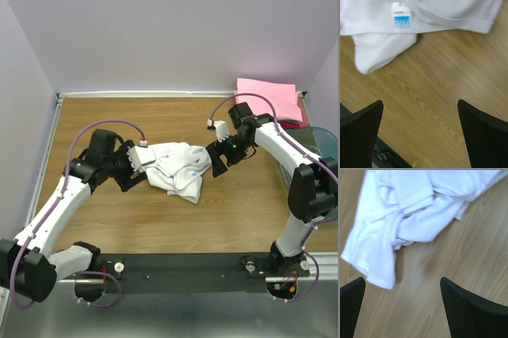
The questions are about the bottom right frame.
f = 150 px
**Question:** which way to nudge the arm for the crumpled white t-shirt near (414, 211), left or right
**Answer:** right

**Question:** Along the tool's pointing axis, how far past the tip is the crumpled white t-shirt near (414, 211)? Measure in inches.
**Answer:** 6.9 in

